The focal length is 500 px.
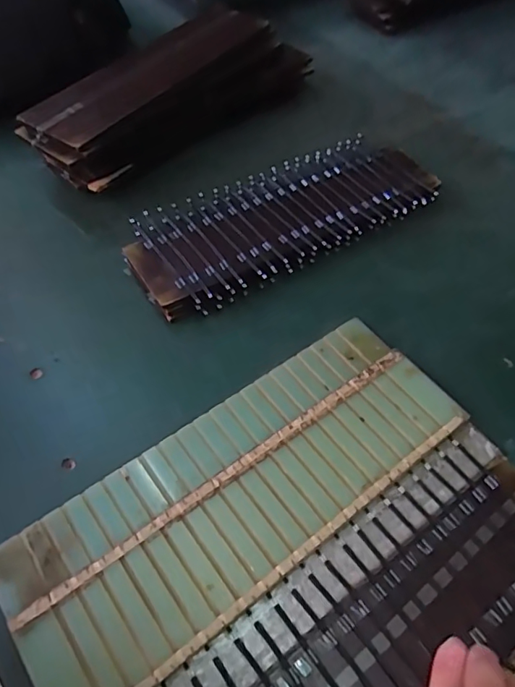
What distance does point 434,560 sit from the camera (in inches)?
10.62

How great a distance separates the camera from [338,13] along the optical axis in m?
0.622

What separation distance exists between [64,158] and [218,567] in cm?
30.7

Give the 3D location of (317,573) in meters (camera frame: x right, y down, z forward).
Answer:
(0.031, 0.120, 0.263)

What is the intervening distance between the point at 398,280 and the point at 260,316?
0.367 feet

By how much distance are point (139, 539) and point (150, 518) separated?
12 millimetres

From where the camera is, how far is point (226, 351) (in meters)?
0.341

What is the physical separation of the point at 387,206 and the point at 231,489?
0.263 meters

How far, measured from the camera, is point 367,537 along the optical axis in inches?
10.80

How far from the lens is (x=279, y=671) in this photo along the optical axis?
237 mm

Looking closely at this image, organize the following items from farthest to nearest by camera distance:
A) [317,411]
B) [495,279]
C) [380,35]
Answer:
[380,35], [495,279], [317,411]

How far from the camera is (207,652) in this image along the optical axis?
0.790ft

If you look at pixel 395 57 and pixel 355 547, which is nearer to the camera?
pixel 355 547

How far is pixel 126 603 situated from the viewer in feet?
0.814

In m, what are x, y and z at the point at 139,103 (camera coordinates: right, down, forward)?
(-0.095, -0.194, 0.409)

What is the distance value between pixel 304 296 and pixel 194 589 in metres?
0.206

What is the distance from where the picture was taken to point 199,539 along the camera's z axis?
267mm

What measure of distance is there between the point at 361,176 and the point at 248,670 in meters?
0.367

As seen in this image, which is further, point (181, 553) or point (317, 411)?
point (317, 411)

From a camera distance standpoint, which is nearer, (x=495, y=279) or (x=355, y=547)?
(x=355, y=547)

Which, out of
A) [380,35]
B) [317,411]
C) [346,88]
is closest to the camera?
[317,411]

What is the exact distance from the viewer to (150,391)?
12.76 inches

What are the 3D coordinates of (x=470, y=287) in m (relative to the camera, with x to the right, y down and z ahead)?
(0.163, -0.043, 0.385)
